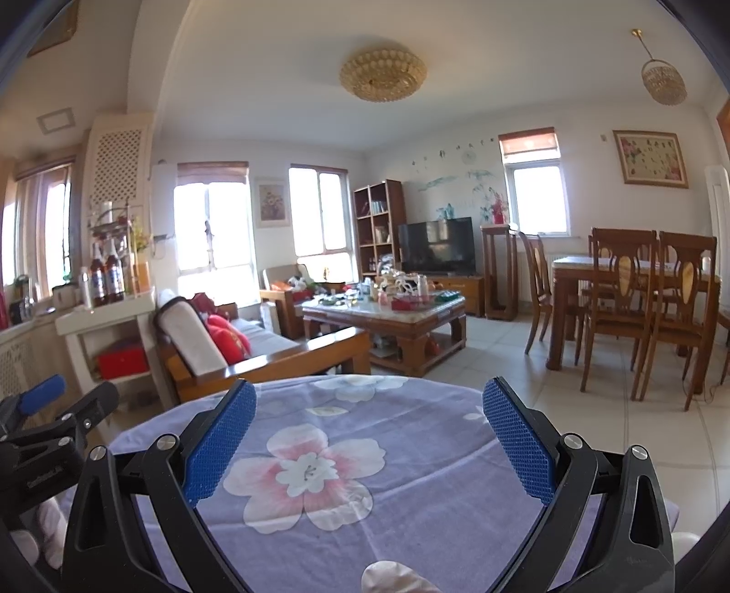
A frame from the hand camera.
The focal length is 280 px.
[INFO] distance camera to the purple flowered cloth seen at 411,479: 0.22 meters.
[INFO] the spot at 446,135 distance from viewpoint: 3.48 meters.
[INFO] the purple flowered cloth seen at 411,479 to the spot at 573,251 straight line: 3.55 meters.
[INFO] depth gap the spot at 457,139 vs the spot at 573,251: 0.71 meters.
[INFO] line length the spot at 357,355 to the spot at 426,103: 3.20 meters.
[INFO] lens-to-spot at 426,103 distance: 2.75 meters.
